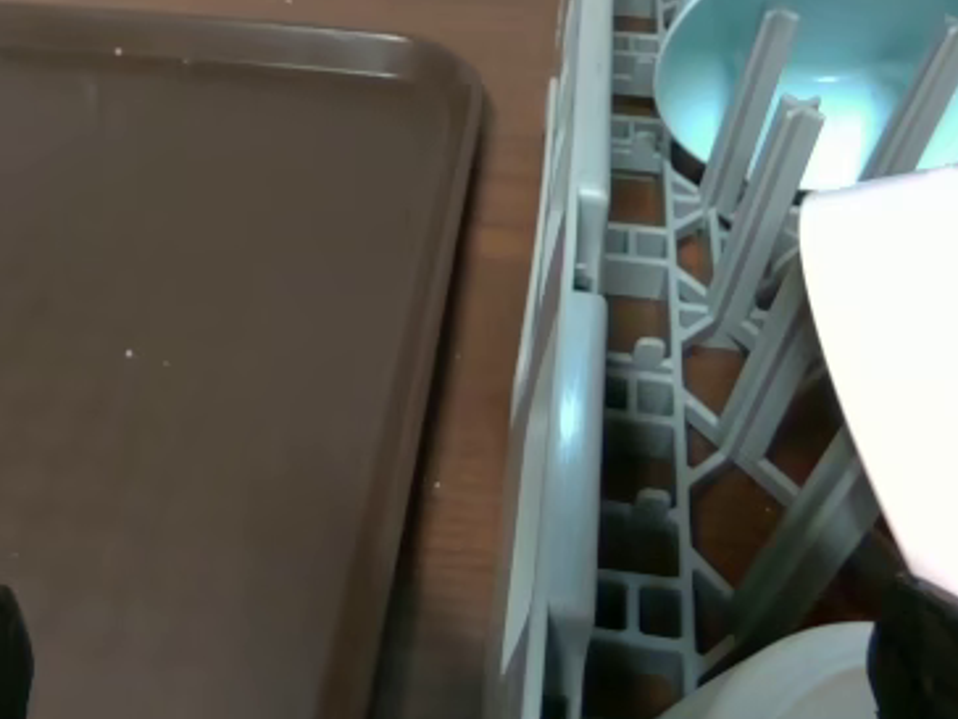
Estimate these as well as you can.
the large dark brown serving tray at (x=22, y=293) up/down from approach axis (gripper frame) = down by 0.04 meters
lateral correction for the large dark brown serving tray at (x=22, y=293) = left
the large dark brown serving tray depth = 0.30 meters
